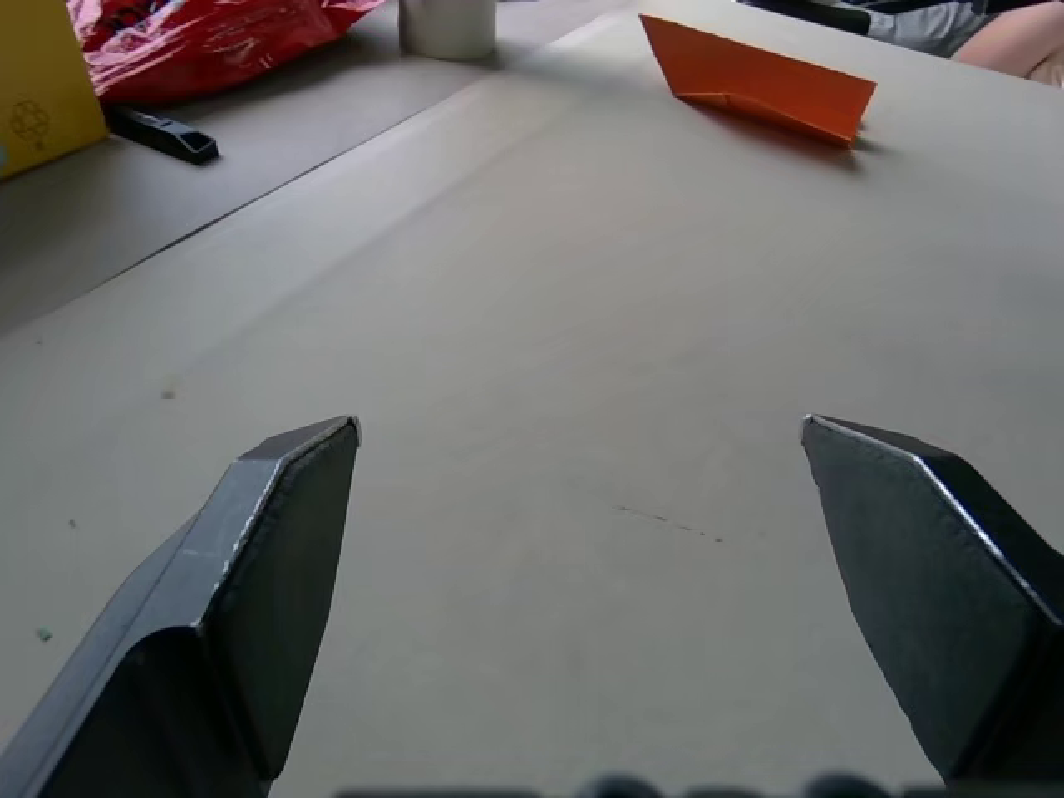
> I'm trying to figure out if the yellow box or the orange paper is closer to the camera. Which? Reply in plain English.
I'd say the yellow box.
> real length of the orange paper? Reply in plain English.
Looks like 128 mm.
